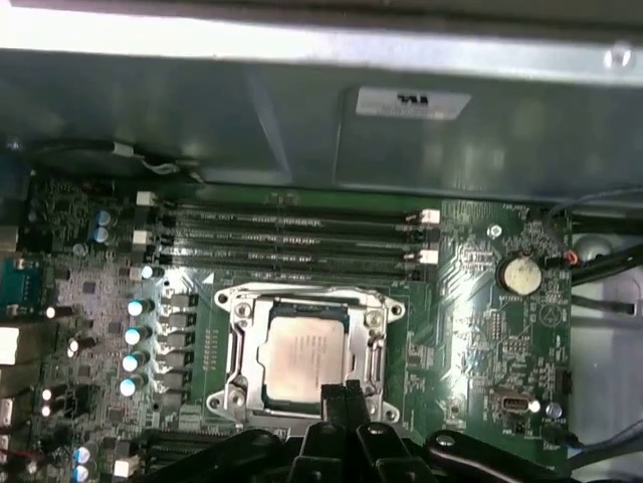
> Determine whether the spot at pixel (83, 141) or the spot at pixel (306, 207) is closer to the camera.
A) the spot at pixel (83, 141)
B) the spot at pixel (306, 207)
A
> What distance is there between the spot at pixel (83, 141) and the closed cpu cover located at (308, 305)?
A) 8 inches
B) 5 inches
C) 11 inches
B
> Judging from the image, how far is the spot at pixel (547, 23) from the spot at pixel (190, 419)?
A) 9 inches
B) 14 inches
A
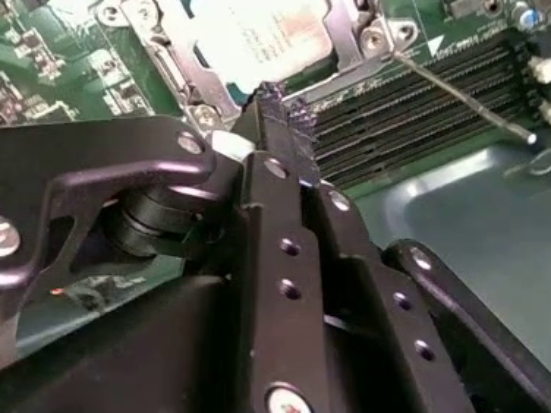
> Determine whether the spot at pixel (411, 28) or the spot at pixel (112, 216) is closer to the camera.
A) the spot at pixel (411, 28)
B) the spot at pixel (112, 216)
B
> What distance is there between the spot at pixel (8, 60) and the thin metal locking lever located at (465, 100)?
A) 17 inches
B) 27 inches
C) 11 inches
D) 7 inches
D
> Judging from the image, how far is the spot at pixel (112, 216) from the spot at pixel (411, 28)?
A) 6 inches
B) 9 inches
A
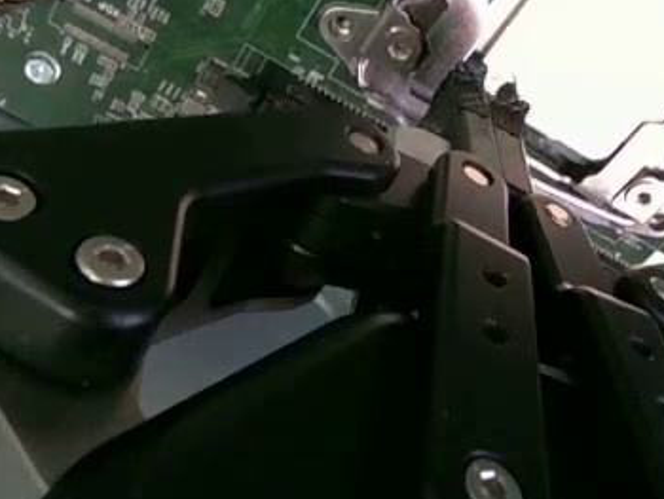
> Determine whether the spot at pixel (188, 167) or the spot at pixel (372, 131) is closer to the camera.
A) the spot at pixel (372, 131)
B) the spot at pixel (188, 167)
B
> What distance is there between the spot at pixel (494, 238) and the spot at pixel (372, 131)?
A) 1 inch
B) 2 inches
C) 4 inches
A
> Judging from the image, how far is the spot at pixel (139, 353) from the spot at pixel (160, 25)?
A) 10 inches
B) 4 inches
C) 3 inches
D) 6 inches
B
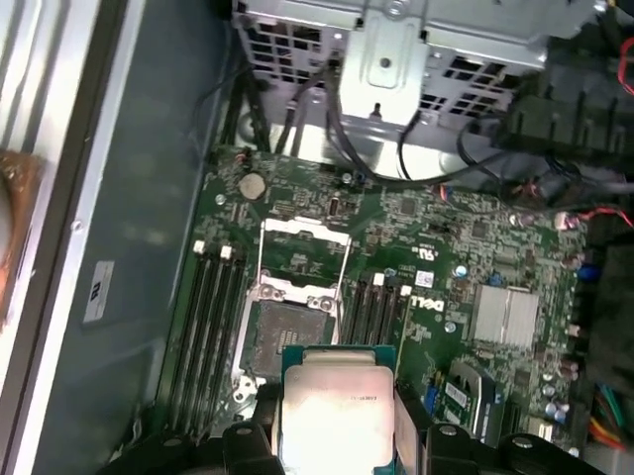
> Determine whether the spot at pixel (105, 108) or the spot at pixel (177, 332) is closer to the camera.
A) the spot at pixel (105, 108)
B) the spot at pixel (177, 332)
A
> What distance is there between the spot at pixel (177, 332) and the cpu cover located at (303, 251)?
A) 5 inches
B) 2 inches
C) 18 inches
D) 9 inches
A
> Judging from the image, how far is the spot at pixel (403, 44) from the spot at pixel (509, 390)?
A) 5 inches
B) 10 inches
B
